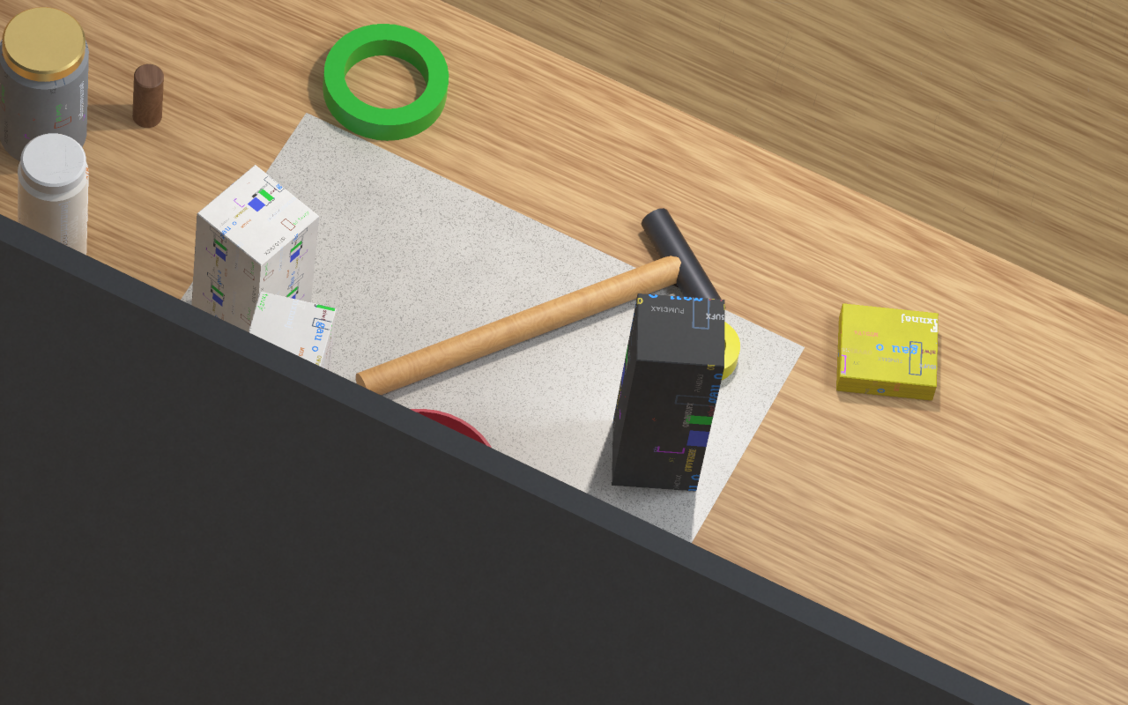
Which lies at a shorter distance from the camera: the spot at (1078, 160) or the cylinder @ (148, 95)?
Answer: cylinder @ (148, 95)
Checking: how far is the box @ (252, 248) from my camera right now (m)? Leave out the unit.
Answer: 4.19
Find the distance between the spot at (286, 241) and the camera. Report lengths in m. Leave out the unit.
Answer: 4.20
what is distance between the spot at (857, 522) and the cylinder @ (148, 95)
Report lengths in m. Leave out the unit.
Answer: 0.73
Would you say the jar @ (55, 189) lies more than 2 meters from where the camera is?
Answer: yep
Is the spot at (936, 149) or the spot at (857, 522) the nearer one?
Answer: spot at (857, 522)
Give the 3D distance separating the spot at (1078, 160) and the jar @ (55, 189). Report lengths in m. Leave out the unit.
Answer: 1.45
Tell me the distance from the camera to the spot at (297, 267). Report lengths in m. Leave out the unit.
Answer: 4.25
